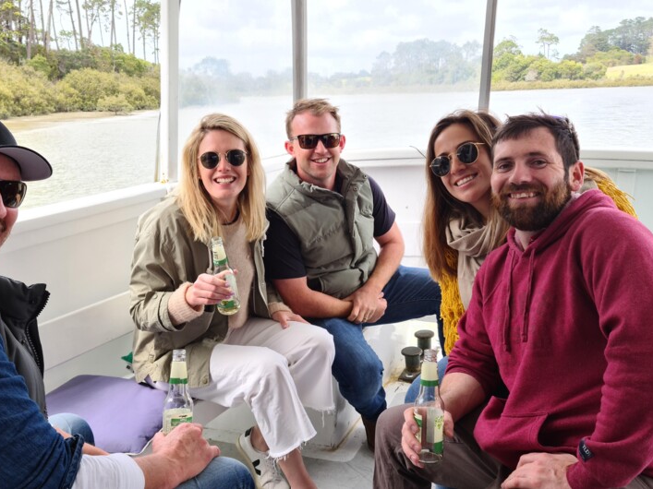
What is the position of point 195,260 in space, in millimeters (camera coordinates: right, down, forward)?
(-497, 61, 2654)

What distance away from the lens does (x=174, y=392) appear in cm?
229

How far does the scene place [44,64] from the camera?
2.76 metres

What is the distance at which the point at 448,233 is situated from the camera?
2552 millimetres

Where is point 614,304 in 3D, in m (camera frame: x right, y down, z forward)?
(0.66, 0.14, 1.63)

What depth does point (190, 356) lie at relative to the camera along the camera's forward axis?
2601 millimetres

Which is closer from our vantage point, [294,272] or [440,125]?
[440,125]

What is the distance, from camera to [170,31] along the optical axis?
3.32 m

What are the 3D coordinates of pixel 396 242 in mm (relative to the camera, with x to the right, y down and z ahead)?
(357, -12, 3597)

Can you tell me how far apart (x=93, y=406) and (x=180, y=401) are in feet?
1.38

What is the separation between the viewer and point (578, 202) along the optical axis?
185 centimetres

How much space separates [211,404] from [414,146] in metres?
2.60

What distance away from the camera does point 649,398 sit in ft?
5.14

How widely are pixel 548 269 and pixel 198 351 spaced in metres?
1.35

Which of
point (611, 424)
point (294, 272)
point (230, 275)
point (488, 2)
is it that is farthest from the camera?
point (488, 2)

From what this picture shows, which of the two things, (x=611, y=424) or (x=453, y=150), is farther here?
(x=453, y=150)

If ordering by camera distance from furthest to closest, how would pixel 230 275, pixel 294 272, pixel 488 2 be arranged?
1. pixel 488 2
2. pixel 294 272
3. pixel 230 275

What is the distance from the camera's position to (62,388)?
2.63 m

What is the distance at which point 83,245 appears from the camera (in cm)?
288

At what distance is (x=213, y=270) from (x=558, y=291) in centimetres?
131

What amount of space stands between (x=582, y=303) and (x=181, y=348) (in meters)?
1.48

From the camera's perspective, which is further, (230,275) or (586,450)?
(230,275)

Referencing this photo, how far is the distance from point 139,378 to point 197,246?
0.54m
